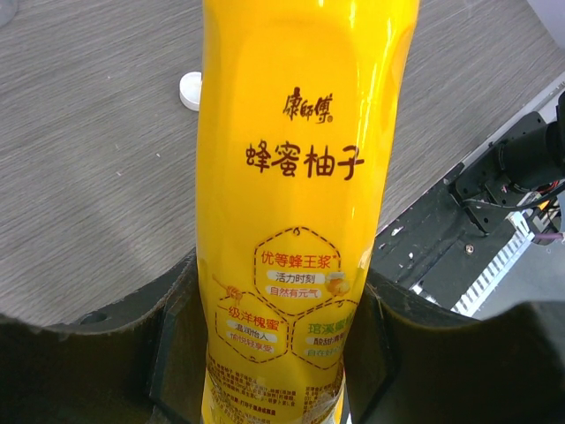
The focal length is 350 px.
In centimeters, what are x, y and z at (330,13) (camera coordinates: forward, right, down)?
(6.5, 0.9, -3.8)

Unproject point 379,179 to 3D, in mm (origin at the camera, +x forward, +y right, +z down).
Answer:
(79, 22, -8)

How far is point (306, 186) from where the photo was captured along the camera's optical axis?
0.243 ft

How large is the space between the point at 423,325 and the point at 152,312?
0.056 m

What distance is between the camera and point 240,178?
0.076 meters

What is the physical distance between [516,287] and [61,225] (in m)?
0.453

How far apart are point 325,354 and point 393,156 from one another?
0.311 meters

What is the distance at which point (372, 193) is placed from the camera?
0.078m

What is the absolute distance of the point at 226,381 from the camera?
101 millimetres

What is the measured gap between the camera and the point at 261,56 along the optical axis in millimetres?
67

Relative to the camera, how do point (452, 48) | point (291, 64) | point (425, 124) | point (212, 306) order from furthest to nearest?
point (452, 48) > point (425, 124) > point (212, 306) > point (291, 64)

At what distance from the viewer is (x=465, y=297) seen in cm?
35.9

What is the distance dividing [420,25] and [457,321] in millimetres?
463

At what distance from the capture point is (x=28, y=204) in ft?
0.818

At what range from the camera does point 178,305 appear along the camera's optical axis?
85 mm

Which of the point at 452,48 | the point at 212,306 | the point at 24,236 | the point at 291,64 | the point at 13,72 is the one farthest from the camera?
the point at 452,48

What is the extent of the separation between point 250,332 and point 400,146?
333 mm

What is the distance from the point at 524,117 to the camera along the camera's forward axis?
1.455 feet

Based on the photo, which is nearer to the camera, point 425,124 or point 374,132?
point 374,132

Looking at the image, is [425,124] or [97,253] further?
[425,124]

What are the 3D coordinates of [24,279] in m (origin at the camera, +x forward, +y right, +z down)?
(0.238, -0.180, 0.046)

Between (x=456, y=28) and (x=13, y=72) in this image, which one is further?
(x=456, y=28)

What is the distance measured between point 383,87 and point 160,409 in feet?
0.275
